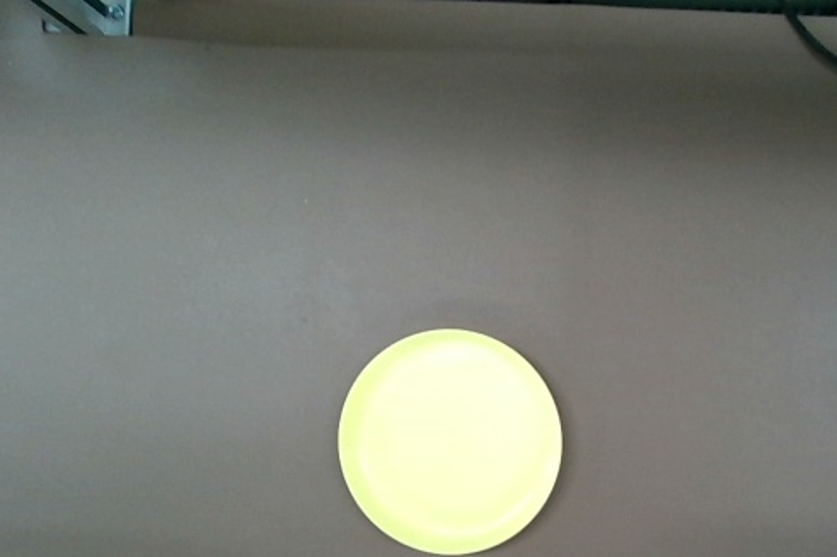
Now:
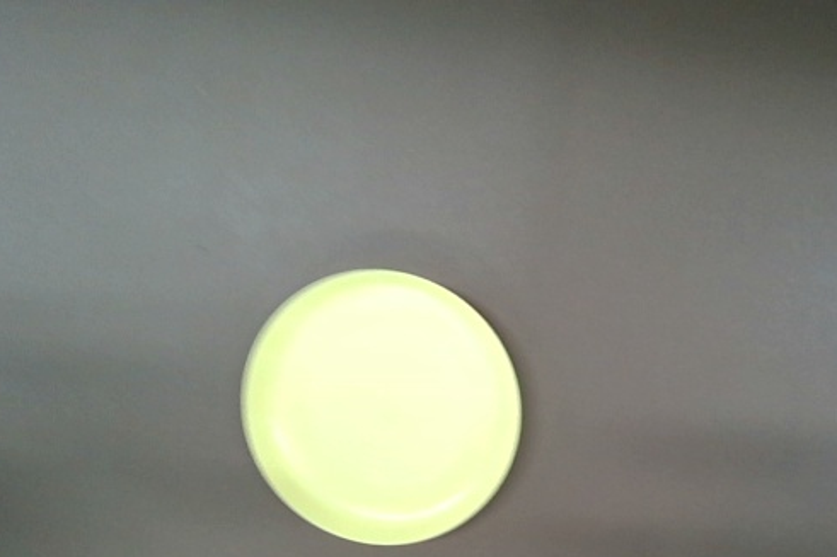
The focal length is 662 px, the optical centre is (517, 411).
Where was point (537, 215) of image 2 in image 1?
[570, 283]
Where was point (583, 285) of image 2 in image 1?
[609, 336]
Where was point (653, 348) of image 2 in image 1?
[667, 385]
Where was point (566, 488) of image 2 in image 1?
[600, 503]
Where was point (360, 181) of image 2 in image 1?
[431, 261]
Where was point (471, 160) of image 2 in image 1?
[517, 243]
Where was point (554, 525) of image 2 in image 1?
[591, 536]
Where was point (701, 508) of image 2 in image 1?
[715, 518]
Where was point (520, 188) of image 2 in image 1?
[556, 262]
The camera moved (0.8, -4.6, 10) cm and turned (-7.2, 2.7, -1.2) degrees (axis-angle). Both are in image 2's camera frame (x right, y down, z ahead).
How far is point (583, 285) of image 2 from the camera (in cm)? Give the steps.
Match in image 1: (609, 336)
Lens distortion: small
Corrected for the turn = (609, 336) rotated by (7.2, -2.7, 1.2) degrees = (581, 252)
Disparity in y = 252 - 285 = -33 px
Pixels from centre = 252 - 411 = -159 px
Depth = (focal length * move down - pixels from centre * move ahead) / disparity = (662 * (-4.6) - (-159) * 10) / (-33) = (-3045.2 - (-1590)) / (-33) = -1455.2 / (-33) = 44.1 cm
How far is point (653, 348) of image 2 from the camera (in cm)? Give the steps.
Match in image 1: (667, 385)
Lens distortion: small
Corrected for the turn = (667, 385) rotated by (7.2, -2.7, 1.2) degrees = (638, 304)
Disparity in y = 304 - 348 = -44 px
Pixels from centre = 304 - 411 = -107 px
Depth = (focal length * move down - pixels from centre * move ahead) / disparity = (662 * (-4.6) - (-107) * 10) / (-44) = (-3045.2 - (-1070)) / (-44) = -1975.2 / (-44) = 44.9 cm
